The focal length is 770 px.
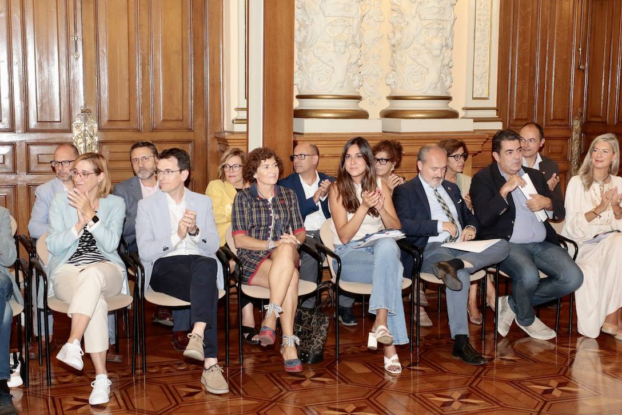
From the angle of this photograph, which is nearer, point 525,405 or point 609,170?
point 525,405

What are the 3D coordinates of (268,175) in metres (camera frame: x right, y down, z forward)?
(-0.25, -0.19, 4.56)

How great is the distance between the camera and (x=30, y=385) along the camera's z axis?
4.07 meters

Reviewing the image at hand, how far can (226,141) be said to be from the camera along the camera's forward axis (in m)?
6.37

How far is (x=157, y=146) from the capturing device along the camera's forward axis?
653 cm

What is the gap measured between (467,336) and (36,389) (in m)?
2.49

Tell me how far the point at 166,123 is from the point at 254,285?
99.9 inches

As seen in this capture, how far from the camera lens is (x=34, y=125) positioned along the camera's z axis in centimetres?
616

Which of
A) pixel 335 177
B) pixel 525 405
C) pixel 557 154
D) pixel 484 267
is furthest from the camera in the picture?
pixel 557 154

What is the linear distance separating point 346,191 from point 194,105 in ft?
7.83

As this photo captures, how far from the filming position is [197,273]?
4.19 meters

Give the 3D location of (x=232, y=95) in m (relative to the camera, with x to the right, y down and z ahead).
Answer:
(-0.65, -0.92, 6.31)

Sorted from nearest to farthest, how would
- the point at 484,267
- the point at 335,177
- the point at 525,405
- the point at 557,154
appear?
the point at 525,405 < the point at 484,267 < the point at 335,177 < the point at 557,154

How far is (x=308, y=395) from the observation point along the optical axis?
404 cm

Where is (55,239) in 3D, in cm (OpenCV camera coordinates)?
(-139, 17, 412)

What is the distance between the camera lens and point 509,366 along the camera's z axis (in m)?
4.55

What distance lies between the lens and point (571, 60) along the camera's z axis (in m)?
7.88

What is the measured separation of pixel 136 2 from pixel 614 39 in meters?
4.69

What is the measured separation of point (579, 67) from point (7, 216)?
19.6ft

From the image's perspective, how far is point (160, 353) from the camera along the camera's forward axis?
4652mm

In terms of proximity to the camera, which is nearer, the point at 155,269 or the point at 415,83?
the point at 155,269

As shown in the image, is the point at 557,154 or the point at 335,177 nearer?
the point at 335,177

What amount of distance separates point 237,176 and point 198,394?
1.66m
